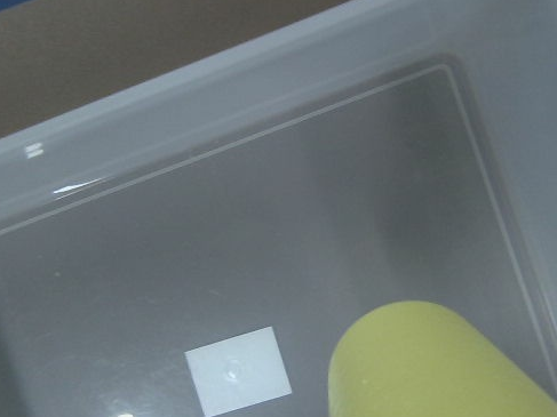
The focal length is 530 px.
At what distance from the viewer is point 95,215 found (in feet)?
0.867

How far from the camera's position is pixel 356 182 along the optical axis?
0.252 meters

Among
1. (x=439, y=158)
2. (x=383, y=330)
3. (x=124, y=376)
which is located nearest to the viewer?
(x=383, y=330)

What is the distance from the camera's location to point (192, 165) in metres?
0.259

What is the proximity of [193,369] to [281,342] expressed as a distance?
0.046 m

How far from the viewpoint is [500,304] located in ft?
0.824

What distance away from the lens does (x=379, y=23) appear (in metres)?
0.170

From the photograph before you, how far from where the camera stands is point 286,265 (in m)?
0.258

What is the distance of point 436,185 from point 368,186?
3.2 cm

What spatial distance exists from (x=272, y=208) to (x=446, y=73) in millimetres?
104

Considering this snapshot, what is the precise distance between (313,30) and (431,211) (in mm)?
129

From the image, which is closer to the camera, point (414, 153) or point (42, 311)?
point (414, 153)

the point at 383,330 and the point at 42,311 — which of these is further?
the point at 42,311

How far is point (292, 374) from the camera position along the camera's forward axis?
26.2 cm

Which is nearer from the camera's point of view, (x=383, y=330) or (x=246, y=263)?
(x=383, y=330)

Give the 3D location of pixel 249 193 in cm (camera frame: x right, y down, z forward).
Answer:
(-1.4, -0.7, 25.7)

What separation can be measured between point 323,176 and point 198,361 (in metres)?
0.110

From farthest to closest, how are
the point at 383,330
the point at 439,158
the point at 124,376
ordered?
the point at 124,376
the point at 439,158
the point at 383,330

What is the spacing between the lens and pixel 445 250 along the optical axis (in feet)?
0.824

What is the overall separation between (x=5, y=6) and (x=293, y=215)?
0.173 metres

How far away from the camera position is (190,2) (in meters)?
0.254

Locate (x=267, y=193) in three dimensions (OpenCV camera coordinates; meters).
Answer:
(-0.005, -0.007, 0.256)

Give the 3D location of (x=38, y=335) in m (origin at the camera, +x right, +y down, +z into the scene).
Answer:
(-0.119, 0.063, 0.271)
